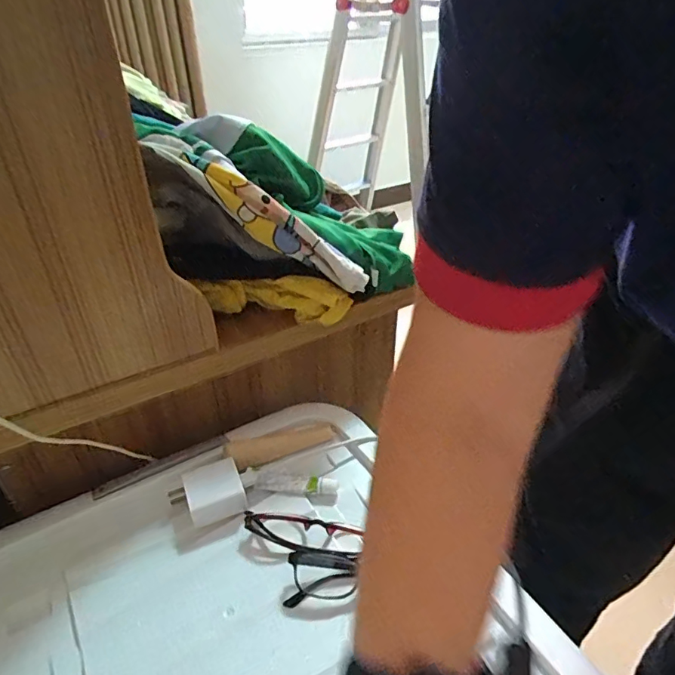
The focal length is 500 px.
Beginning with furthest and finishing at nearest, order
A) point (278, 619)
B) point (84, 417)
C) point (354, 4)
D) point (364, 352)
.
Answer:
point (354, 4), point (364, 352), point (84, 417), point (278, 619)

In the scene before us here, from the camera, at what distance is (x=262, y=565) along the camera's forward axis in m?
0.435

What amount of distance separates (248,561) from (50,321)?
26.8cm

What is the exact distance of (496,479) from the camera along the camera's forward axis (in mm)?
267

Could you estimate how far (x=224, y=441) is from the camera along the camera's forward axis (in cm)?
53.7

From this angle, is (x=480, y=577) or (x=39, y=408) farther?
(x=39, y=408)

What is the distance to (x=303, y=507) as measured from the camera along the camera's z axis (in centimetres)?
48.3

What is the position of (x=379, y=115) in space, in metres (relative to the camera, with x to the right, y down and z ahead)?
(0.172, -0.907, 2.029)

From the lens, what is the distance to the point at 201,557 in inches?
17.33

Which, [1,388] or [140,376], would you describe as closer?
[1,388]

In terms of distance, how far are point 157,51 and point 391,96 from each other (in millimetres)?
916

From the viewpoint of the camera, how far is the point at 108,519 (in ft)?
1.523

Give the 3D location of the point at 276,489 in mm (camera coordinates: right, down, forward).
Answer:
(-60, 151, 493)

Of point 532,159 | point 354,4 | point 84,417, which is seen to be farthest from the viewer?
point 354,4

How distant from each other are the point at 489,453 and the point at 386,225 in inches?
18.94

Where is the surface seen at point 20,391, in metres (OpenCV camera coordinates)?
(-0.269, 0.046, 0.420)

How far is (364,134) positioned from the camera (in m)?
2.041

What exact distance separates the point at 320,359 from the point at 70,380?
31.2 centimetres

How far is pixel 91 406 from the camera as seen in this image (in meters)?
0.458

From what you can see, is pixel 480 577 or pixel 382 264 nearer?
pixel 480 577

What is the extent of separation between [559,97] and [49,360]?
42.5cm

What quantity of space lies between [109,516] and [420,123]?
56.60 inches

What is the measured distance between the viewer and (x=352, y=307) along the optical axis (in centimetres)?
57.8
